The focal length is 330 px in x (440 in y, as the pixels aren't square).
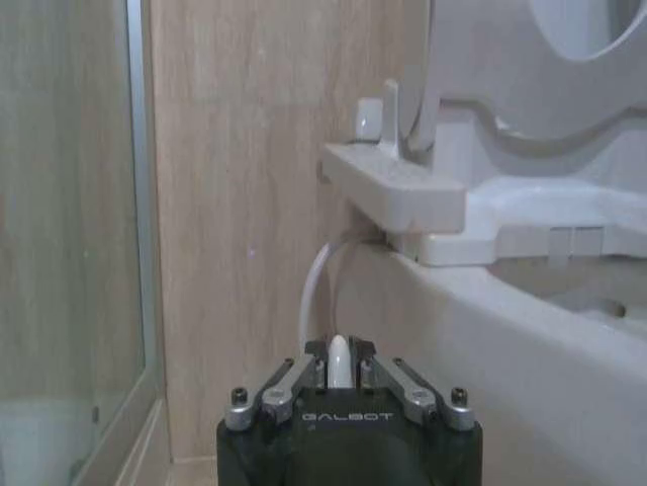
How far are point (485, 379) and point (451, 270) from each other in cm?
10.8

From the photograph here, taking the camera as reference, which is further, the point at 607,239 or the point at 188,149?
the point at 188,149

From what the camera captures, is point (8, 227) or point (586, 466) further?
point (8, 227)

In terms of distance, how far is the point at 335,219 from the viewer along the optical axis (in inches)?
28.14

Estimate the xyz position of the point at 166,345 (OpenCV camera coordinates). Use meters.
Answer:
(-0.326, 0.153, 0.660)

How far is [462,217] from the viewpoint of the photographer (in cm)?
23.7

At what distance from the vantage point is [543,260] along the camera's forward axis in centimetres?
41.1

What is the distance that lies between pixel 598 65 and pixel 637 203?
15.5 centimetres

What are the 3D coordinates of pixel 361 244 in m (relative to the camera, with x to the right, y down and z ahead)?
(0.052, -0.001, 0.489)

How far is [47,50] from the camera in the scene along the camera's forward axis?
1.394ft

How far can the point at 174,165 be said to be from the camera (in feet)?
2.13

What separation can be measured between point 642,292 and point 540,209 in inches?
6.76

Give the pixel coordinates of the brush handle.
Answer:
[339, 360]

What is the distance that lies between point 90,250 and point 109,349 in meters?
0.15

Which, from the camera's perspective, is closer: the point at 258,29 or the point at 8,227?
the point at 8,227

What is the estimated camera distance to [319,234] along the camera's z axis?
716 millimetres

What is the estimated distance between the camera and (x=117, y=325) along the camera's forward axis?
2.022ft

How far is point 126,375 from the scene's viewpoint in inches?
24.98
